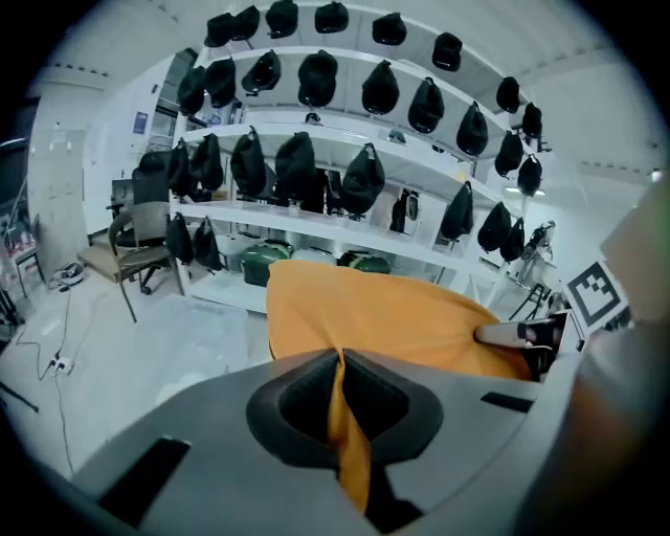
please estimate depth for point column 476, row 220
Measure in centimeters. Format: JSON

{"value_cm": 104.4}

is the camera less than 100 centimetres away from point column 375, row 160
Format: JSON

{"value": true}

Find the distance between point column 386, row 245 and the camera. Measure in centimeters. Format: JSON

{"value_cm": 67.4}

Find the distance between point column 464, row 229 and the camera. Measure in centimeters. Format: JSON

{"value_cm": 56.2}

